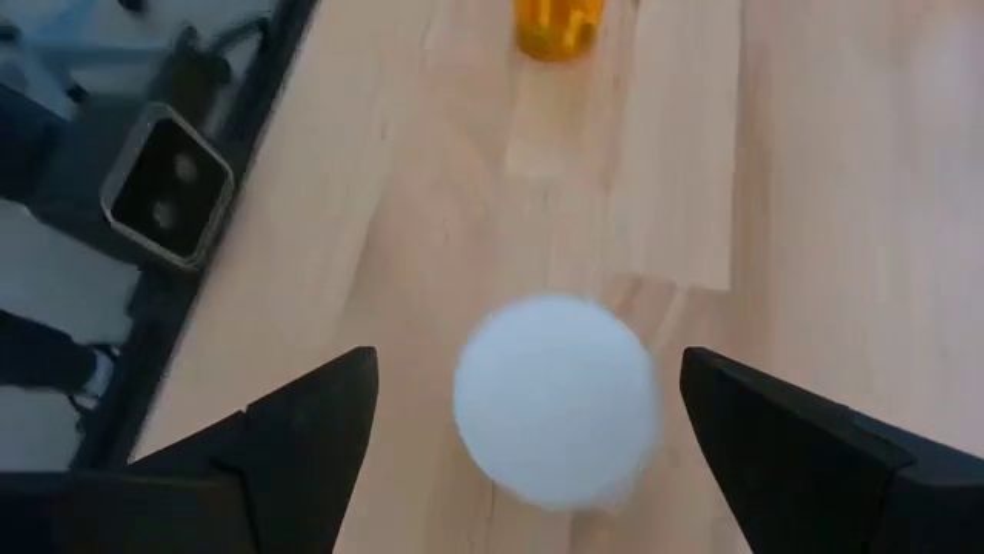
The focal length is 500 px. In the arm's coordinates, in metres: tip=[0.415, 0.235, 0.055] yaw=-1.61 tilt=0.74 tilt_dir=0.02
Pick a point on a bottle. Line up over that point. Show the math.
Bottle: pixel (557, 396)
Where the gripper would land: (535, 364)
Error right in the image ≈ 0.004 m
Error up in the image ≈ -0.007 m
Image right, in the arm's axes = (cos(yaw), sin(yaw)) = (cos(-1.61), sin(-1.61)) = (-0.039, -0.999)
Image up, in the arm's axes = (-sin(yaw), cos(yaw)) = (0.999, -0.039)
Move = error right · image right + error up · image up = 0.004 · (-0.039, -0.999) + (-0.007) · (0.999, -0.039) = (-0.007, -0.004) m
Target = tip + move = (0.415, 0.235) + (-0.007, -0.004) = (0.408, 0.231) m
Distance to move = √((-0.007)² + (-0.004)²) = 0.008 m
Lined up before moving (within 0.02 m)? 0.008 < 0.02, so yes
